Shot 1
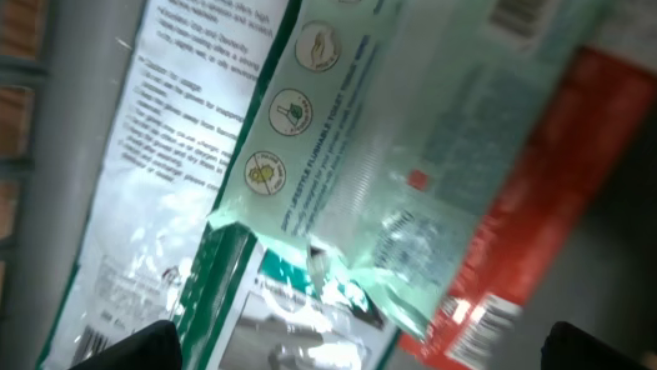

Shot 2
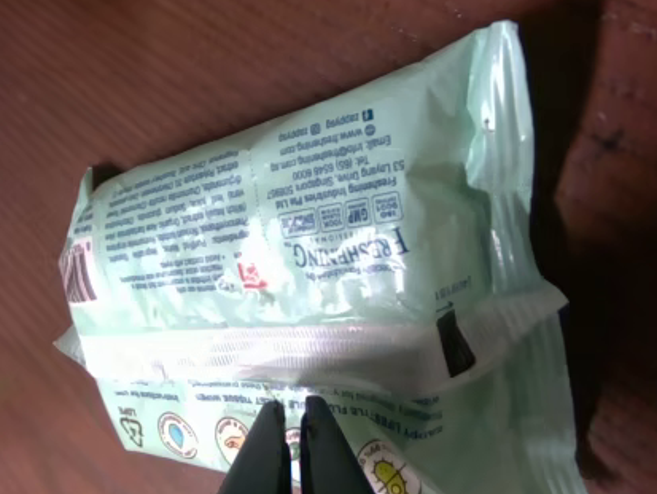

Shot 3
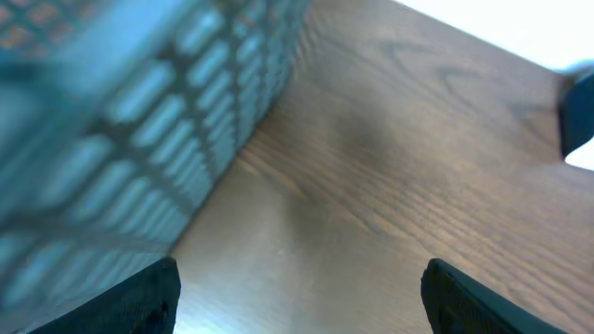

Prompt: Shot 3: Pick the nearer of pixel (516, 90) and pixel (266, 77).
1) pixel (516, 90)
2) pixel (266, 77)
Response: 2

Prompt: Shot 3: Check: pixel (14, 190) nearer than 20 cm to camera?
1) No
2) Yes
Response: 2

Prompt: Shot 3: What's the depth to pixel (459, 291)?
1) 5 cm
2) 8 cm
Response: 2

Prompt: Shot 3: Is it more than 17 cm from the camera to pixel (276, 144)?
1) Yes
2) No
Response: 1

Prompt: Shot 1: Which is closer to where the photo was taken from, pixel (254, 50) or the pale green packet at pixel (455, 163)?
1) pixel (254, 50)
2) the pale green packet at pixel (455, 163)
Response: 2

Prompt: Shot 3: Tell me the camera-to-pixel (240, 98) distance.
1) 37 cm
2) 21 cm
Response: 2

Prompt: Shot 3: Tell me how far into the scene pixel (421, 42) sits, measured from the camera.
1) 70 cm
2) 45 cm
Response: 2

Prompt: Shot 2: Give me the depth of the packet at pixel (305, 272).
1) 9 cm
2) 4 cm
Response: 1

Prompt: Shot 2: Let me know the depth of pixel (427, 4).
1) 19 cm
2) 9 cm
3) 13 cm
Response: 2

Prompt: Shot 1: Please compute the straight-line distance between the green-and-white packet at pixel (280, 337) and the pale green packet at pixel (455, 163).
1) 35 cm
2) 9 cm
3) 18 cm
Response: 2

